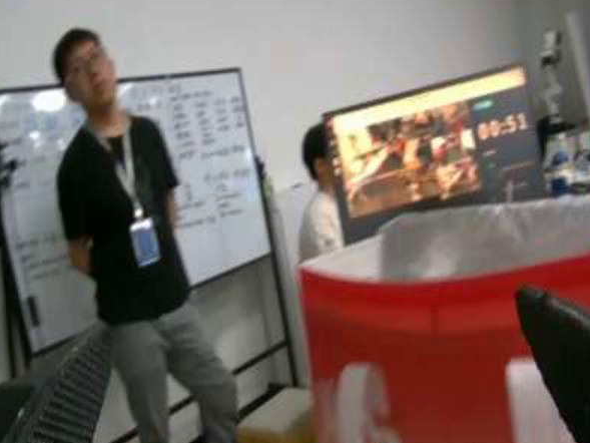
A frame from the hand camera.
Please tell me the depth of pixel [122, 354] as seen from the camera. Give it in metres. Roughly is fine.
The depth of pixel [122, 354] is 1.7 m.
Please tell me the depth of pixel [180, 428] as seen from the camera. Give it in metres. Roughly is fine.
The depth of pixel [180, 428] is 2.7 m.
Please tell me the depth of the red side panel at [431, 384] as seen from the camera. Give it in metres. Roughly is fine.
The depth of the red side panel at [431, 384] is 0.3 m.
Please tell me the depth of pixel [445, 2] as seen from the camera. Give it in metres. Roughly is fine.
The depth of pixel [445, 2] is 4.9 m.
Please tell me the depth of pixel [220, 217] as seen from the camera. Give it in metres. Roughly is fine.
The depth of pixel [220, 217] is 2.8 m.
